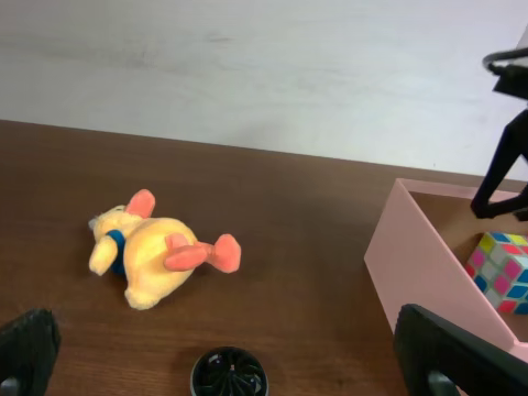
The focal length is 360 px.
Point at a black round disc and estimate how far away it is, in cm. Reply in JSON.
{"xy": [229, 374], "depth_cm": 23.8}
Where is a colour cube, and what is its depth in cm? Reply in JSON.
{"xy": [525, 278], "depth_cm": 32.0}
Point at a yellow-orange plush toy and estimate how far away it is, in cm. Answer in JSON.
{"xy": [151, 249], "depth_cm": 29.4}
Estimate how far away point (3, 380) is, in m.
0.073
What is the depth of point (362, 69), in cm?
54.8
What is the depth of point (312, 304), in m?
0.330
